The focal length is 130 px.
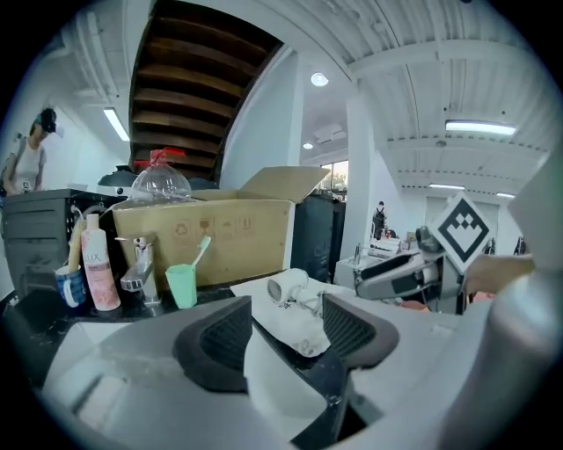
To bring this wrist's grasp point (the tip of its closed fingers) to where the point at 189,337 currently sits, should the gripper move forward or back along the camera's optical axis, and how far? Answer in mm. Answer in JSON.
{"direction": "back", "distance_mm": 64}

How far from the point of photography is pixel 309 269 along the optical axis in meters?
1.040

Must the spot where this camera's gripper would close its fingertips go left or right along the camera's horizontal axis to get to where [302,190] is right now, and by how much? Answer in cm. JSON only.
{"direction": "right", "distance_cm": 6.3}

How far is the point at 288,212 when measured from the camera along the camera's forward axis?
18.76 inches

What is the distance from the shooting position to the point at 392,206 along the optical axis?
3.904 metres

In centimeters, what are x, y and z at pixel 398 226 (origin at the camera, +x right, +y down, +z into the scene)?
(394.9, -9.0, 380.2)

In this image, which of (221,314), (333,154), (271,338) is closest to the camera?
(221,314)

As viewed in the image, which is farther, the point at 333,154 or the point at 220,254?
the point at 333,154

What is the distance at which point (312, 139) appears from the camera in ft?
13.015

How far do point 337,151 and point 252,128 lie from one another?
4516mm

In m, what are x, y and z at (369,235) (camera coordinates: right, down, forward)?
(0.889, 0.065, 1.247)

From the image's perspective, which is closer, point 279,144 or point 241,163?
point 279,144

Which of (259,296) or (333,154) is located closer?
(259,296)

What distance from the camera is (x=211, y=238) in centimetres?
33.9

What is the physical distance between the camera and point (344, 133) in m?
3.319

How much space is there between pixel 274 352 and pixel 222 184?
2.155 m

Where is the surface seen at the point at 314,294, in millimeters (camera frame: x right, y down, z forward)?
(70, 156, 289)

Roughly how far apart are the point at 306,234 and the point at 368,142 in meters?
1.135

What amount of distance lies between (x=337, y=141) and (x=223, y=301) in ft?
16.858

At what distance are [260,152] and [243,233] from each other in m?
0.886

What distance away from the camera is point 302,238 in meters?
1.014

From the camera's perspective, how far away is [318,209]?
1.044m

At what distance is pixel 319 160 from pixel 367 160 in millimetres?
4573

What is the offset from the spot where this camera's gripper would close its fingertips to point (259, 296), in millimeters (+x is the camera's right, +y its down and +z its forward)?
(-76, 126, 214)

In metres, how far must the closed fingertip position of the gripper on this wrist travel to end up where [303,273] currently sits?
0.275

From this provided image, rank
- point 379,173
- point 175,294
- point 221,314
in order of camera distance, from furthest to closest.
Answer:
point 379,173, point 175,294, point 221,314

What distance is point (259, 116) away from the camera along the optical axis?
1.053 m
